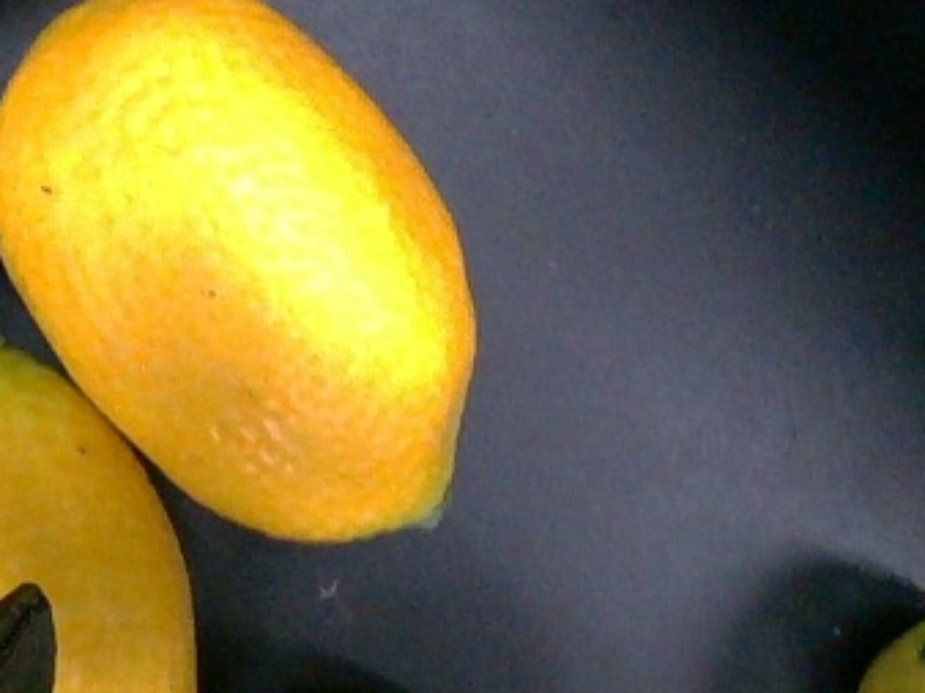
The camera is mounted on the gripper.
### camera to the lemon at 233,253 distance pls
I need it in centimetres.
12.3 centimetres.

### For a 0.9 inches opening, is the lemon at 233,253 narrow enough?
no

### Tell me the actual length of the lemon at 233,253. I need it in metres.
Roughly 0.076 metres.

